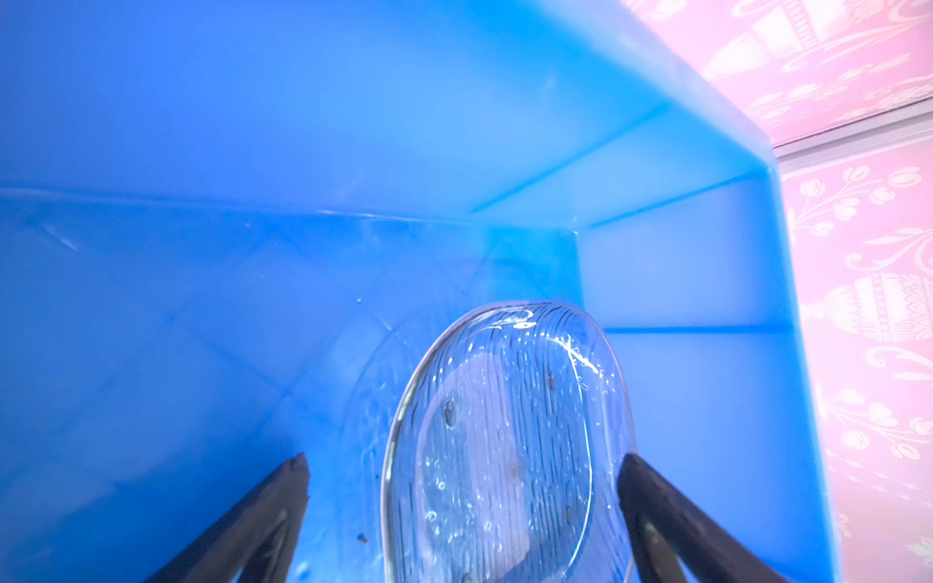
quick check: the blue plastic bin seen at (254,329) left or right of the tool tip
Left.
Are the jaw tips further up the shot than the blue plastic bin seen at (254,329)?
No.
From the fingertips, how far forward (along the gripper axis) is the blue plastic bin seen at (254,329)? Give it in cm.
2.2 centimetres.
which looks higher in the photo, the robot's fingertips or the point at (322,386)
The point at (322,386).
